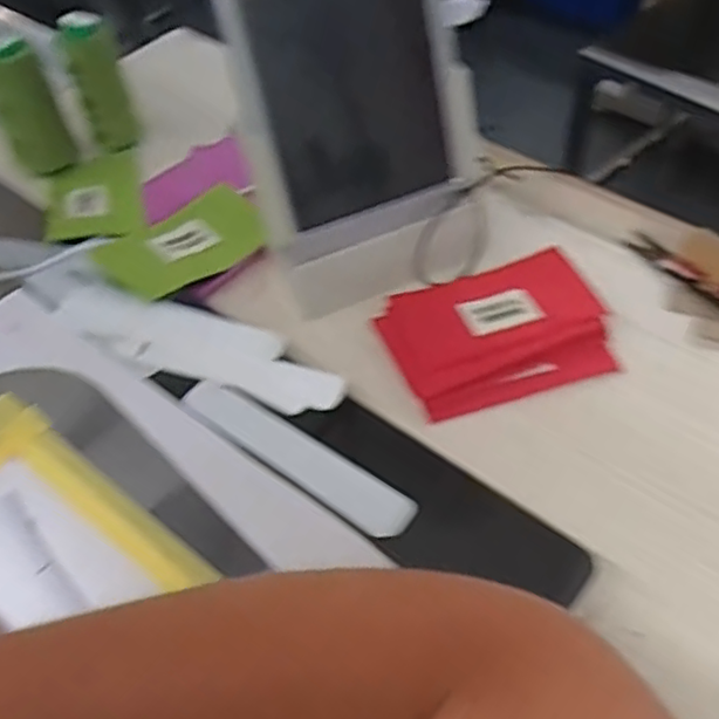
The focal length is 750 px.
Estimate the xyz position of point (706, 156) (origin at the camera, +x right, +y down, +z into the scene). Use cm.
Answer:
(83.1, -48.6, 181.1)

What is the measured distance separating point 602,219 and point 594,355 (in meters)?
0.138

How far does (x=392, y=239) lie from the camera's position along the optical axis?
54.9cm

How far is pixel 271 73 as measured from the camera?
470 millimetres

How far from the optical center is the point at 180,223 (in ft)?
2.015

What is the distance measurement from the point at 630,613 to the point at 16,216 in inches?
28.10

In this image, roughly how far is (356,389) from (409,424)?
4.1 cm

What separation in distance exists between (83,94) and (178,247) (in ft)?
0.631

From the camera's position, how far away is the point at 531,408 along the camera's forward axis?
497 millimetres

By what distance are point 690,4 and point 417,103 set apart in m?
1.423

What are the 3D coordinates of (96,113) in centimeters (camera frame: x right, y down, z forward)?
(-24.2, -22.7, 69.8)

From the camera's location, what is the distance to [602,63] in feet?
4.667

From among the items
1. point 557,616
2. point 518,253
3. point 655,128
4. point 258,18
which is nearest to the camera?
point 557,616

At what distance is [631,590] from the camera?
1.377ft

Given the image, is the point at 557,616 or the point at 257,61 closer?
the point at 557,616

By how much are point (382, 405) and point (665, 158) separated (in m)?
1.607

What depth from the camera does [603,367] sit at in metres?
0.514

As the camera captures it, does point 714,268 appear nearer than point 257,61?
No

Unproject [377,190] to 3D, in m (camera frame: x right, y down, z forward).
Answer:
(0.015, -0.138, 0.617)

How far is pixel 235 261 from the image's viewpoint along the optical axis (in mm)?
592

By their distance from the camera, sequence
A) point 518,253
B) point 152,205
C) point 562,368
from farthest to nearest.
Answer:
point 152,205
point 518,253
point 562,368

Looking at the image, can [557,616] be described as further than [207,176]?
No

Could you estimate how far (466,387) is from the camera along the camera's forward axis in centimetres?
50.4
